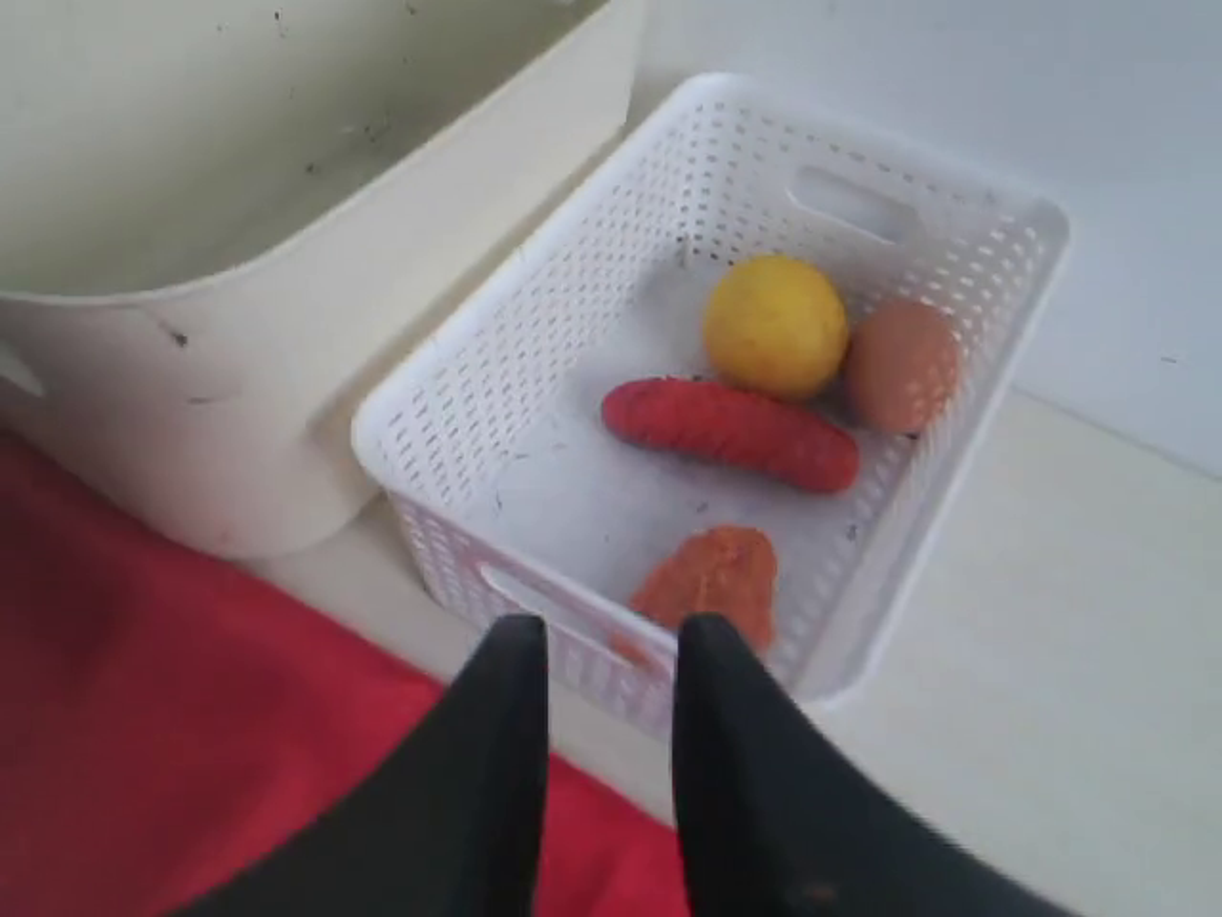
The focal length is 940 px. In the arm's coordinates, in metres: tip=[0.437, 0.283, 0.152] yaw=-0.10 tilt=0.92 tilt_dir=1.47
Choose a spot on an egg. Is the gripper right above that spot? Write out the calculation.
Egg: pixel (902, 365)
Going straight down, the gripper lands at: (588, 866)
Error right in the picture: about 0.109 m
Error up in the picture: about 0.164 m
Picture right, in the arm's axes = (cos(yaw), sin(yaw)) = (cos(-0.10), sin(-0.10)) = (0.995, -0.100)
Picture up, in the arm's axes = (-sin(yaw), cos(yaw)) = (0.100, 0.995)
Move = error right * picture right + error up * picture up = 0.109 * (0.995, -0.100) + 0.164 * (0.100, 0.995) = (0.125, 0.152) m
Target = tip + move = (0.437, 0.283) + (0.125, 0.152) = (0.562, 0.435) m
Distance to move = sqrt(0.125^2 + 0.152^2) = 0.197 m
Lined up (within 0.02 m)? 0.197 >= 0.02, so no
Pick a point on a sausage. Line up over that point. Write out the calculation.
Sausage: pixel (732, 434)
Going straight down, the gripper lands at: (588, 866)
Error right in the picture: about 0.047 m
Error up in the picture: about 0.138 m
Picture right, in the arm's axes = (cos(yaw), sin(yaw)) = (cos(-0.10), sin(-0.10)) = (0.995, -0.100)
Picture up, in the arm's axes = (-sin(yaw), cos(yaw)) = (0.100, 0.995)
Move = error right * picture right + error up * picture up = 0.047 * (0.995, -0.100) + 0.138 * (0.100, 0.995) = (0.061, 0.133) m
Target = tip + move = (0.437, 0.283) + (0.061, 0.133) = (0.498, 0.416) m
Distance to move = sqrt(0.061^2 + 0.133^2) = 0.146 m
Lined up to begin with (within 0.02 m)? 0.146 >= 0.02, so no
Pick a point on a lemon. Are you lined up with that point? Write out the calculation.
Lemon: pixel (772, 325)
Going straight down, the gripper lands at: (588, 866)
Error right in the picture: about 0.062 m
Error up in the picture: about 0.173 m
Picture right, in the arm's axes = (cos(yaw), sin(yaw)) = (cos(-0.10), sin(-0.10)) = (0.995, -0.100)
Picture up, in the arm's axes = (-sin(yaw), cos(yaw)) = (0.100, 0.995)
Move = error right * picture right + error up * picture up = 0.062 * (0.995, -0.100) + 0.173 * (0.100, 0.995) = (0.079, 0.166) m
Target = tip + move = (0.437, 0.283) + (0.079, 0.166) = (0.516, 0.449) m
Distance to move = sqrt(0.079^2 + 0.166^2) = 0.184 m
Lined up (within 0.02 m)? 0.184 >= 0.02, so no
